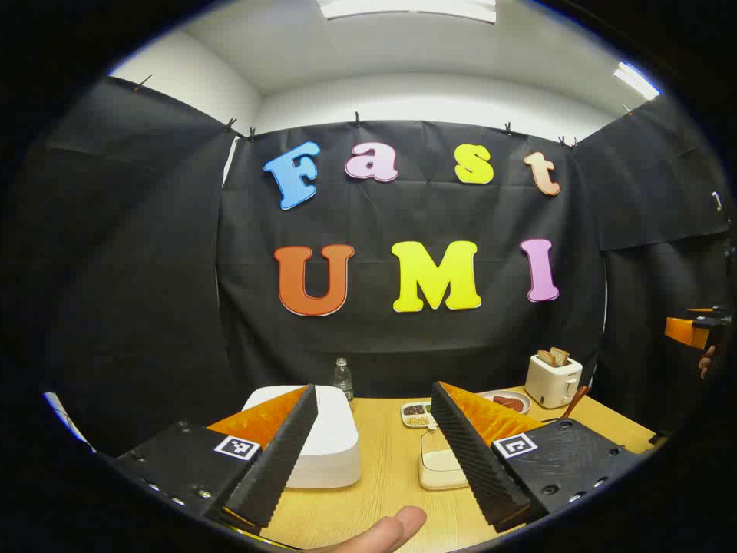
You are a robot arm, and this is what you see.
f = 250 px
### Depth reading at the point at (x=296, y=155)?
In this image, the depth of the point at (x=296, y=155) is roughly 37.5 inches.

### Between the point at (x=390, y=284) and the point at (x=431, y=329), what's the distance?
The distance from the point at (x=390, y=284) to the point at (x=431, y=329) is 9.6 inches.

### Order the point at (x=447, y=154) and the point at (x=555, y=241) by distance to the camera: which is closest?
Out of the point at (x=447, y=154) and the point at (x=555, y=241), closest to the camera is the point at (x=555, y=241).

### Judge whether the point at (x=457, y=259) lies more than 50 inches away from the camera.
No

